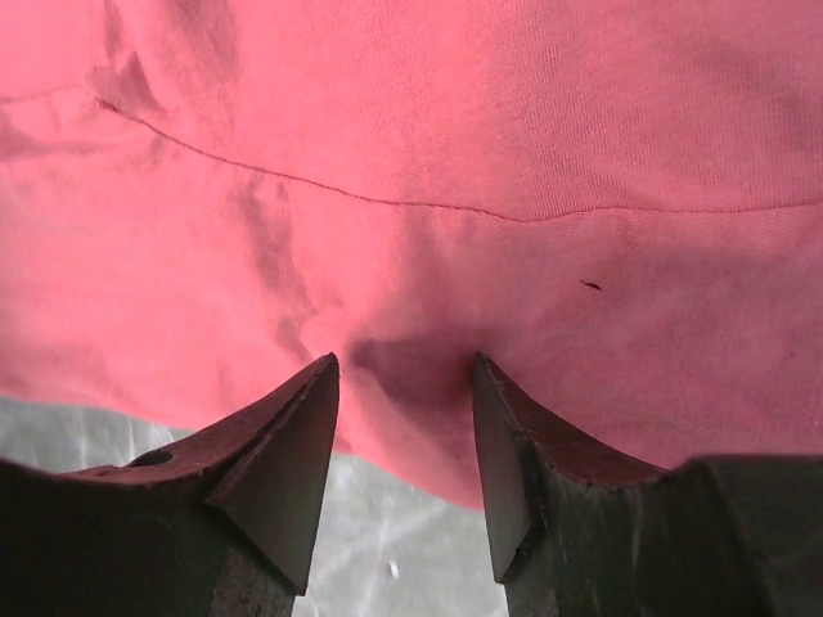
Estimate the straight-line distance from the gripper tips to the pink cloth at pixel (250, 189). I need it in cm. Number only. 7.1
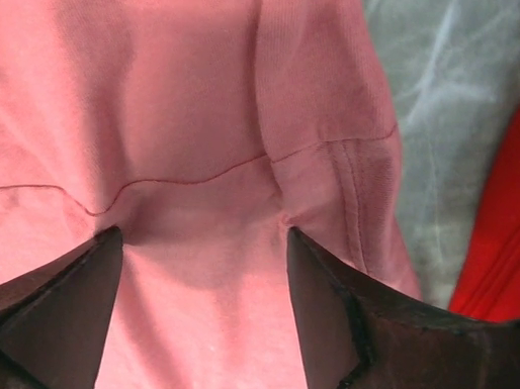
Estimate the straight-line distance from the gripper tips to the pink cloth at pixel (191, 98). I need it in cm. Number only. 5.6
